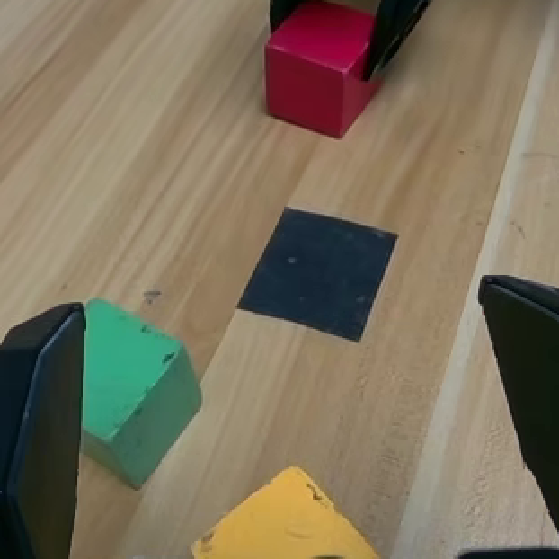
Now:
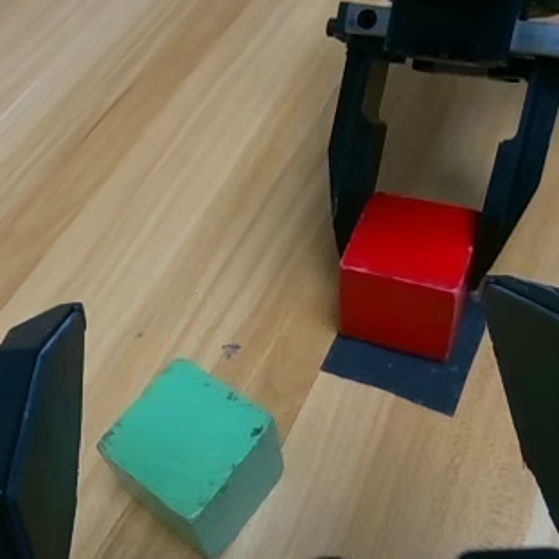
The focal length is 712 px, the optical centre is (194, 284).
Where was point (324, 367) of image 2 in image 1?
[240, 305]
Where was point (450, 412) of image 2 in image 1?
[356, 338]
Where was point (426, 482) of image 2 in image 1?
[334, 402]
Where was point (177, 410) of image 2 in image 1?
[94, 344]
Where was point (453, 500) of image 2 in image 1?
[359, 416]
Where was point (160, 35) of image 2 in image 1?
[83, 4]
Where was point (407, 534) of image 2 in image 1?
[316, 449]
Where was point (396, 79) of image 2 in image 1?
hidden
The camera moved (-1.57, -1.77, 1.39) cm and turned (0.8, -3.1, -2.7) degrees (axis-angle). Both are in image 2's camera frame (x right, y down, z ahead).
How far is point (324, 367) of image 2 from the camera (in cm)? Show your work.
Same point in image 1: (240, 305)
Lens distortion: small
Without the rotation = (240, 305) rotated by (-0.8, 3.1, 2.7) degrees = (278, 318)
Shift in y = 318 - 367 = -49 px
Pixels from centre = 318 - 284 = 34 px
Depth = (focal length * move down - pixels from centre * move ahead) / shift = (712 * (-1.77) - 34 * 1.39) / (-49) = (-1260.24 - 47.26) / (-49) = -1307.5 / (-49) = 26.7 cm
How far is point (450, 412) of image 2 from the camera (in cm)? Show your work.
Same point in image 1: (356, 338)
Lens distortion: small
Without the rotation = (356, 338) rotated by (-0.8, 3.1, 2.7) degrees = (394, 357)
Shift in x = 394 - 450 = -56 px
Pixels from centre = 394 - 194 = 200 px
Depth = (focal length * move right - pixels from centre * move ahead) / shift = (712 * (-1.57) - 200 * 1.39) / (-56) = (-1117.84 - 278) / (-56) = -1395.84 / (-56) = 24.9 cm
